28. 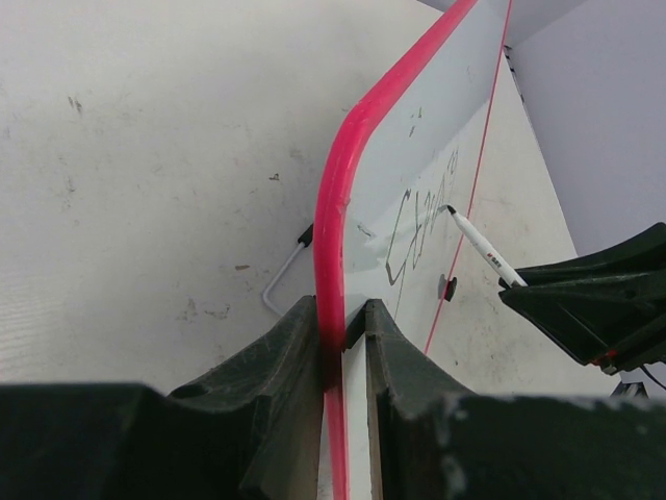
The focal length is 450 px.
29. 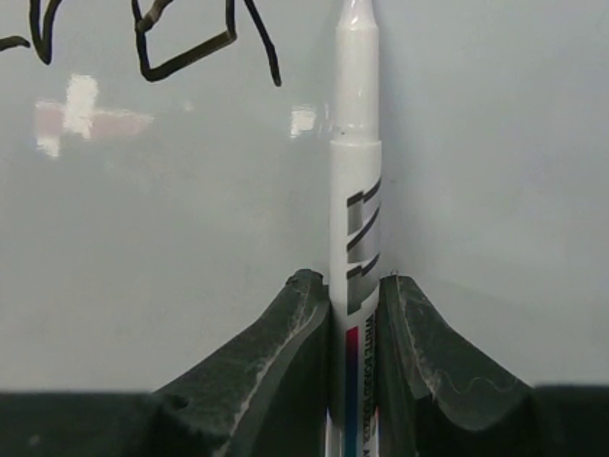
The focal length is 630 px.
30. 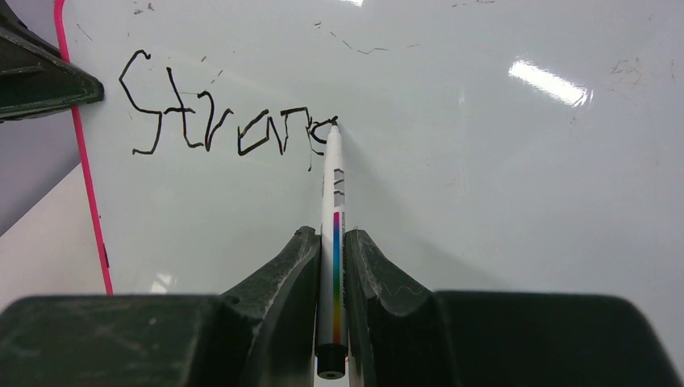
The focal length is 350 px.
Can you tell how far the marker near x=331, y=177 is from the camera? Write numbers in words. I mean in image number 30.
Sixteen centimetres
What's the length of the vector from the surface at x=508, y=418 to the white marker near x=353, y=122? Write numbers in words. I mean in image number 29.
Nine centimetres
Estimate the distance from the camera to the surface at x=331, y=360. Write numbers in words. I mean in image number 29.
Thirteen centimetres
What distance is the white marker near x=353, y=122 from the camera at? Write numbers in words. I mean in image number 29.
Twelve centimetres
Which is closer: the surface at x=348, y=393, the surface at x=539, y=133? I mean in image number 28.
The surface at x=348, y=393
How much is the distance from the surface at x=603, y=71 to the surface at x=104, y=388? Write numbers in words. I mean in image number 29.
Seventeen centimetres
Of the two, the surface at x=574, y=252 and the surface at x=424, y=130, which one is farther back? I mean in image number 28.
The surface at x=574, y=252
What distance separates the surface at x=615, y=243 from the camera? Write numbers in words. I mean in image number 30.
Sixteen centimetres
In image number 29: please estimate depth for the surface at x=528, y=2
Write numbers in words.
Eleven centimetres
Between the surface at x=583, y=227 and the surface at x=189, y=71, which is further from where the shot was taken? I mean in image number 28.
The surface at x=583, y=227
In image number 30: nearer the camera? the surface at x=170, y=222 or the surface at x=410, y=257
The surface at x=410, y=257
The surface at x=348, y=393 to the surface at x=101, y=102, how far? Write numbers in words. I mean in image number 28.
Twenty-nine centimetres
